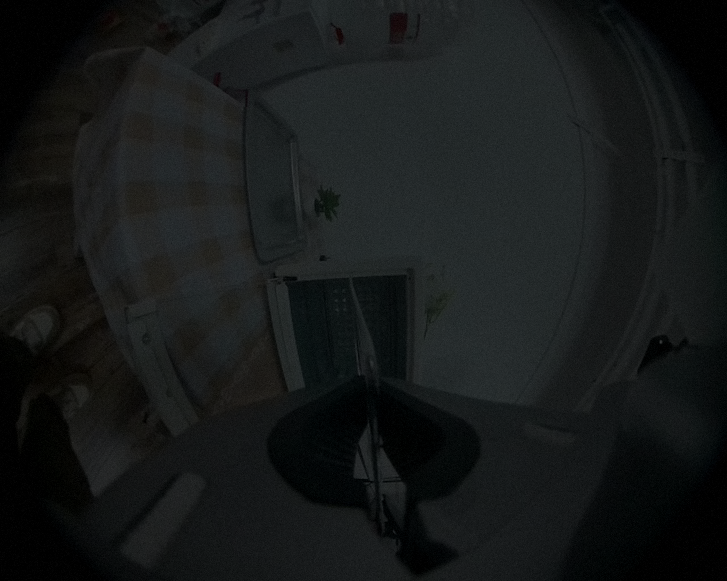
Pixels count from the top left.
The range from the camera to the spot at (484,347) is 77.9 cm.
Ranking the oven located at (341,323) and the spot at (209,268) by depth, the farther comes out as the oven located at (341,323).
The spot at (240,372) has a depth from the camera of 19.9 cm.
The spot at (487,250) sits 60.5 cm from the camera.
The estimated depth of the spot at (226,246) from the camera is 19.0 cm.
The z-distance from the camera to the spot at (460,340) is 76.8 cm.
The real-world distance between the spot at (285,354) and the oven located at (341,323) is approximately 25.5 cm.
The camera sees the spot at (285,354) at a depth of 28.8 cm.
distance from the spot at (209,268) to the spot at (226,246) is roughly 4.2 cm
